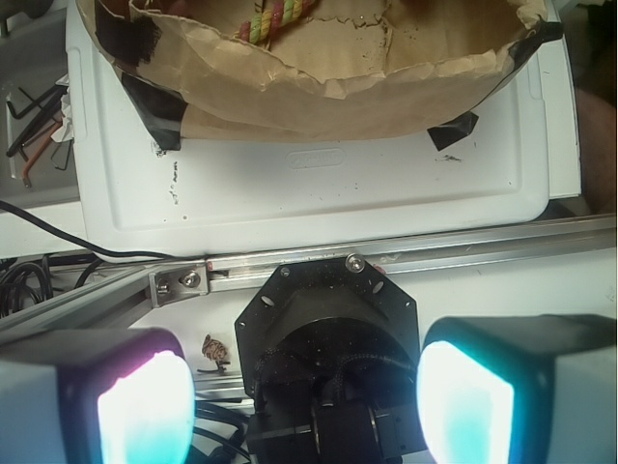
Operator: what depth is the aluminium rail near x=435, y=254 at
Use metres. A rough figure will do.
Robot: Looks like 0.28 metres.
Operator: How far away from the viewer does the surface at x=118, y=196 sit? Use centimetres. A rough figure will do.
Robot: 27 centimetres from the camera.
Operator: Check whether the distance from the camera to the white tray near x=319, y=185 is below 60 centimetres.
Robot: Yes
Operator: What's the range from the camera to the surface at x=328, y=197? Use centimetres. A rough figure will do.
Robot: About 28 centimetres.
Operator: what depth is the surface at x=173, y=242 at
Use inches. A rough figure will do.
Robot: 11 inches.
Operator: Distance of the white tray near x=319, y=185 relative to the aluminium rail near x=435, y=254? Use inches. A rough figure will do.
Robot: Looks like 5 inches.
